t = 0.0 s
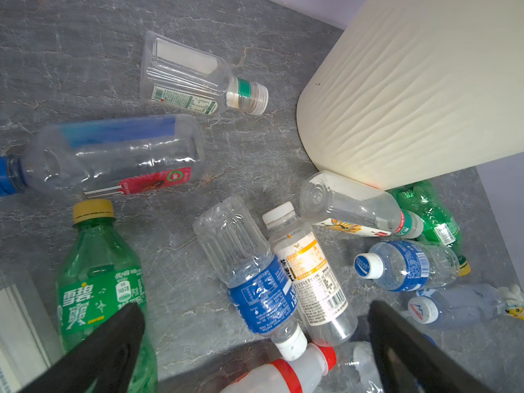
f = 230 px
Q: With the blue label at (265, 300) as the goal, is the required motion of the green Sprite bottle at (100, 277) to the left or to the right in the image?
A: Right
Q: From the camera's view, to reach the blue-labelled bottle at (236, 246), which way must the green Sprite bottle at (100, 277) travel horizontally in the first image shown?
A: Right
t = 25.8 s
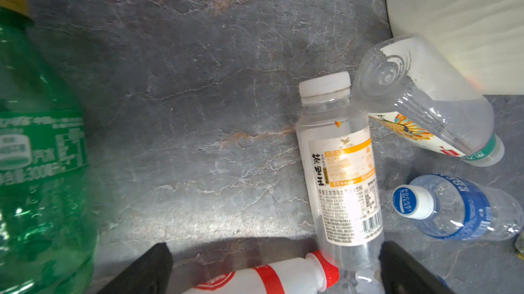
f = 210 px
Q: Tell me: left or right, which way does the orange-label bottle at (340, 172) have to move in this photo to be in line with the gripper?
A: Left
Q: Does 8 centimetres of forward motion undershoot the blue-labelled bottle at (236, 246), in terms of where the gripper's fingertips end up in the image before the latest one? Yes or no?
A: Yes
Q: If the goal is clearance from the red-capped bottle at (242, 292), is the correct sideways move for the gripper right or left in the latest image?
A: Right
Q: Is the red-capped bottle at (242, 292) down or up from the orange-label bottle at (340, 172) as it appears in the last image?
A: Down
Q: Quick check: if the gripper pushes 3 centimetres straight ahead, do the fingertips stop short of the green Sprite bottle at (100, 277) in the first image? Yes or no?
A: Yes
